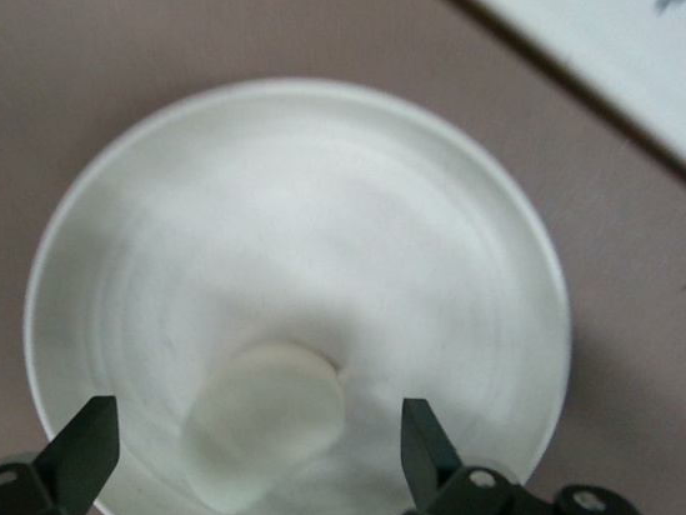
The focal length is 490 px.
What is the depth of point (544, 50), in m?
0.17
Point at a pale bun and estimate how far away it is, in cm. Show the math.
Pixel: (268, 420)
Endpoints: (186, 471), (331, 366)
Size in the image = √((331 - 186)² + (471 - 366)²) = 179 px
Actual size ≈ 7.4 cm
Depth = focal length × actual size / size in the image = 490 × 7.4 / 179 = 20.3 cm
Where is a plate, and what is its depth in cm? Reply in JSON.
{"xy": [386, 213], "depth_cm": 18.0}
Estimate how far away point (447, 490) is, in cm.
10.2
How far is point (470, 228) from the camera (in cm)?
17.6
